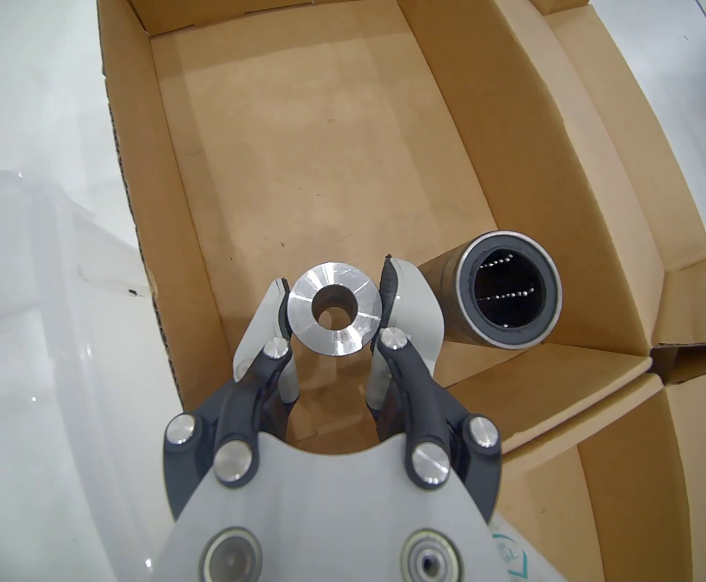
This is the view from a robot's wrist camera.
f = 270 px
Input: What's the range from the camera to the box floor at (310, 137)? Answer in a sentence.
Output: The box floor at (310, 137) sits about 183 millimeters away.
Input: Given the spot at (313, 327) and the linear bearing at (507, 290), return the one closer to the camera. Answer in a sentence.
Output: The closer one is the spot at (313, 327).
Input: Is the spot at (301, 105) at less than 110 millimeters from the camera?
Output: No
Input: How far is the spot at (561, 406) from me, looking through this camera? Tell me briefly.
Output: Somewhere near 112 millimeters.
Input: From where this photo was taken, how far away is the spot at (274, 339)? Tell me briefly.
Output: Looks like 90 millimeters.
